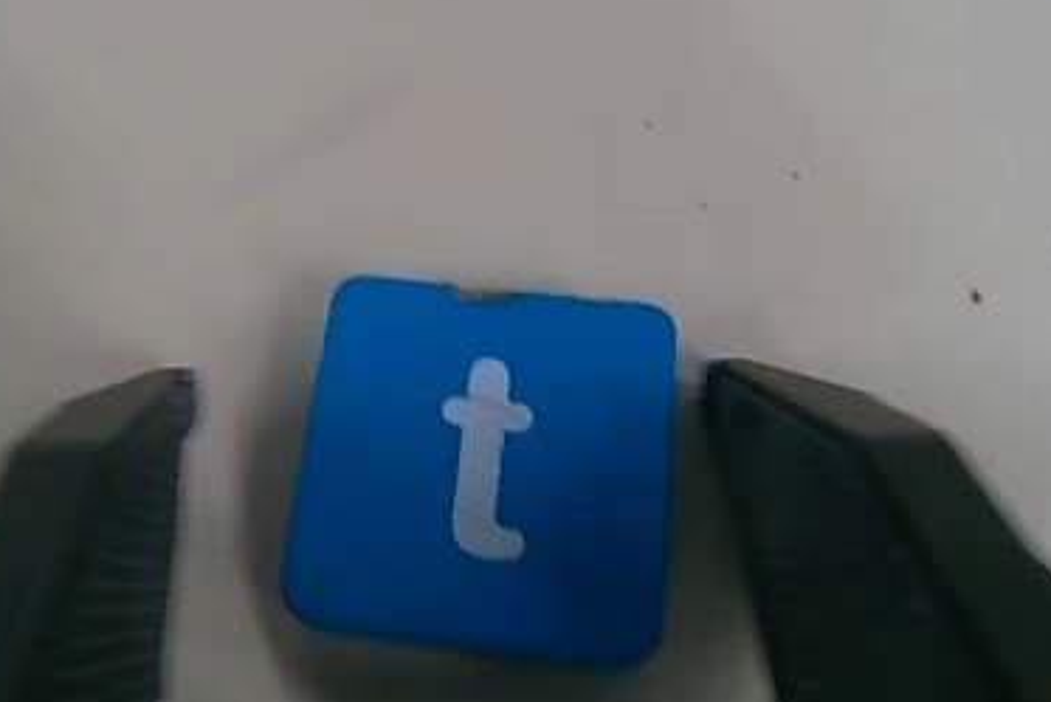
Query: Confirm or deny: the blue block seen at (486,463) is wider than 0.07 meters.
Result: No.
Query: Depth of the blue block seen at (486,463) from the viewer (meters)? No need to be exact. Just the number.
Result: 0.10
